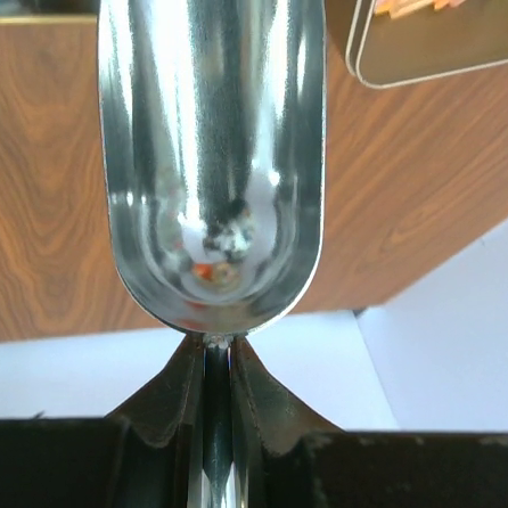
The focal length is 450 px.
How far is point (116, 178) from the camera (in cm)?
11.1
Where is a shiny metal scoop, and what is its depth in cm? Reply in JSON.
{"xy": [211, 84], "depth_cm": 10.3}
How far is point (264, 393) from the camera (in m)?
0.093
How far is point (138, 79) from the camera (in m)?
0.104
